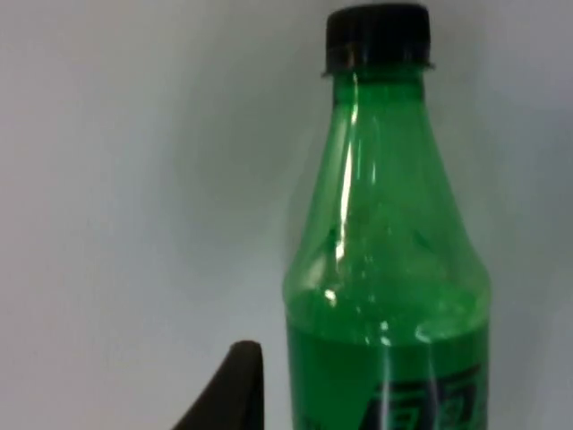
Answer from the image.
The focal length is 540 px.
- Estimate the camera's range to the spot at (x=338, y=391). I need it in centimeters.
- Its depth is about 14.8 centimeters.
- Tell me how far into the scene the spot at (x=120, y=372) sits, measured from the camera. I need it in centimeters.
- 20.4 centimeters, roughly.
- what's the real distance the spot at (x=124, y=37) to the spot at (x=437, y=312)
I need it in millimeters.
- Approximately 135 millimeters.
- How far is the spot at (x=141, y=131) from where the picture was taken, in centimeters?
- 19.1 centimeters or so.
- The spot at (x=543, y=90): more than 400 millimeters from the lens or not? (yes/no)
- no
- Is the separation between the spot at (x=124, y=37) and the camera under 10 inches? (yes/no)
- yes
